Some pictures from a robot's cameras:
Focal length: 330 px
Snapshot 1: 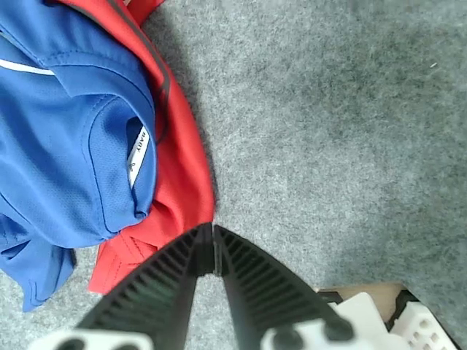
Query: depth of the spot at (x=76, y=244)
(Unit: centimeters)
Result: About 20.6 cm
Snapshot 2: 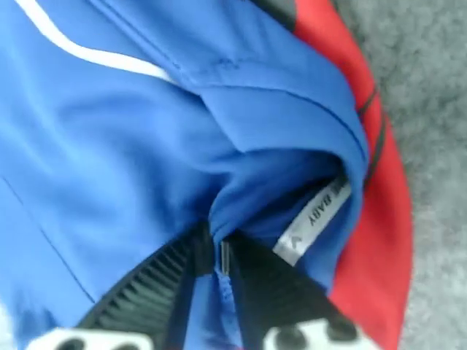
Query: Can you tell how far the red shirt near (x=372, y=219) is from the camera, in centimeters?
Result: About 12.3 cm
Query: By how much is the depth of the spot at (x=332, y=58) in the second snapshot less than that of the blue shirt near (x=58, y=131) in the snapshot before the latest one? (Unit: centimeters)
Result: 6.9 cm
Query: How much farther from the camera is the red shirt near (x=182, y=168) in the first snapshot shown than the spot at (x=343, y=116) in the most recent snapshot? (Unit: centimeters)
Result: 10.3 cm
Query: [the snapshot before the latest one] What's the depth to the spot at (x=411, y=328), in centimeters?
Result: About 21.1 cm
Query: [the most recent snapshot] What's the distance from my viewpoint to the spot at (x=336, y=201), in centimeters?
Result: About 11.9 cm
